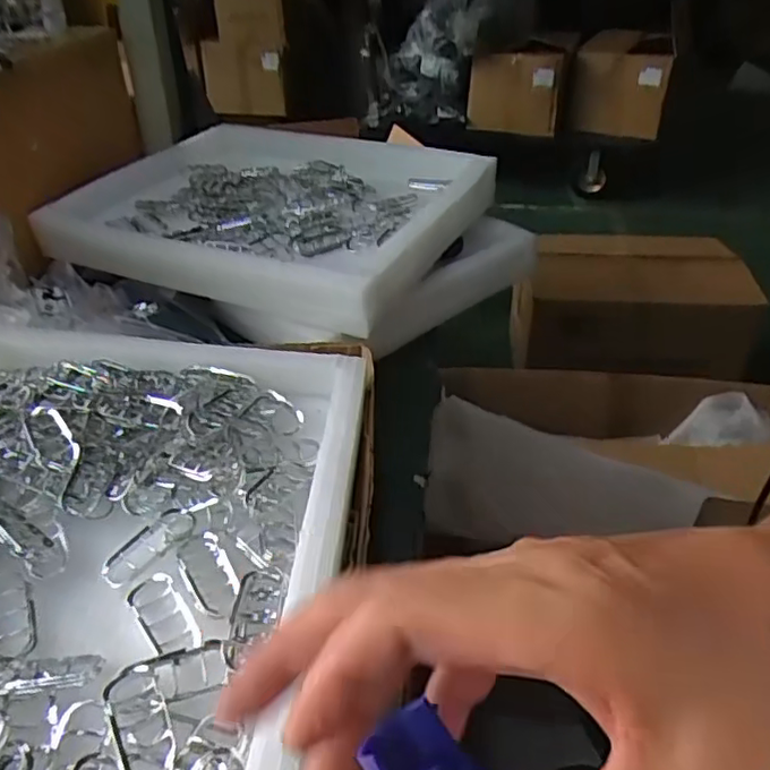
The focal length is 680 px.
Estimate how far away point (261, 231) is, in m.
0.640
